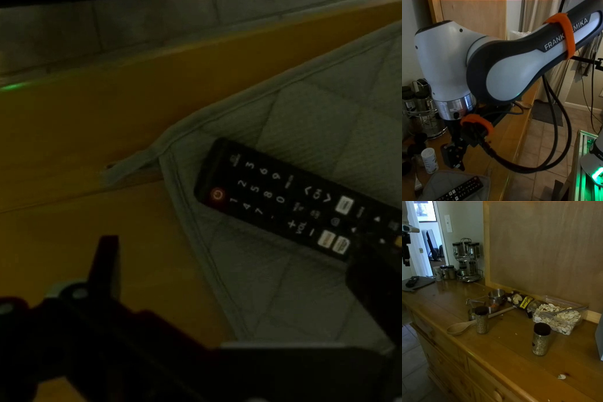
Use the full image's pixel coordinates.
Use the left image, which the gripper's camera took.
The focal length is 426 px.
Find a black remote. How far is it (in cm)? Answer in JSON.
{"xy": [305, 198], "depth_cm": 27.0}
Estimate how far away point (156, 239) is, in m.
0.308
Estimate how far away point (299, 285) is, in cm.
30.3
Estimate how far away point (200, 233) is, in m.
0.300
